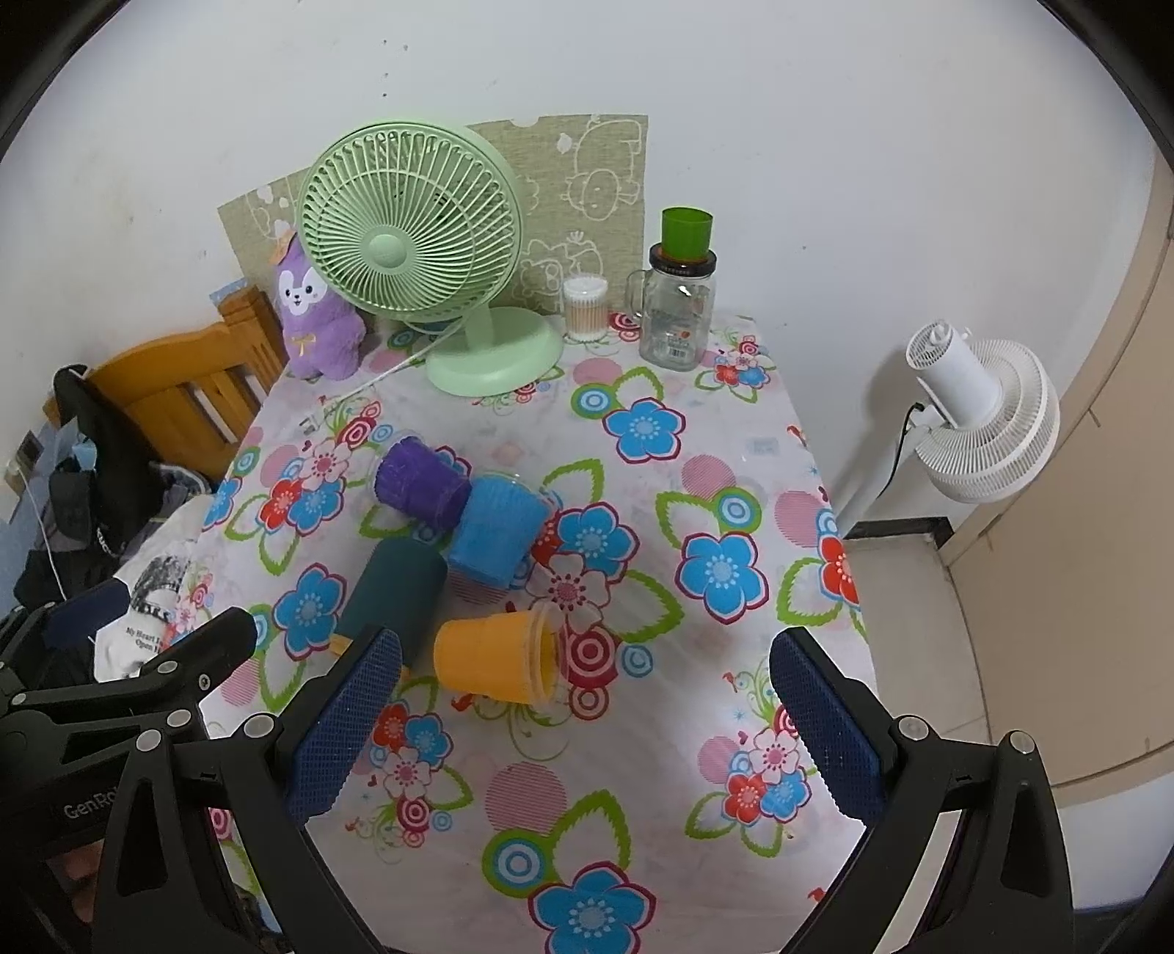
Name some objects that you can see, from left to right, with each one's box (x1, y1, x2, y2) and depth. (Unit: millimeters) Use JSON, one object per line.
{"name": "purple plush toy", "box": [277, 236, 366, 380], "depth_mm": 498}
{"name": "green desk fan", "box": [297, 120, 563, 397], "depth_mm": 297}
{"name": "green cup", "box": [335, 537, 448, 667], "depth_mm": 322}
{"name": "purple cup", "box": [374, 435, 471, 534], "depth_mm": 368}
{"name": "cotton swab container", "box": [433, 601, 562, 710], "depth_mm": 271}
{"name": "cotton swab container", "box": [448, 473, 550, 589], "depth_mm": 342}
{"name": "cotton swab container", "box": [562, 275, 608, 342], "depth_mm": 524}
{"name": "glass mason jar", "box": [626, 244, 716, 371], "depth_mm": 448}
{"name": "green cup", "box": [661, 207, 713, 263], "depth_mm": 389}

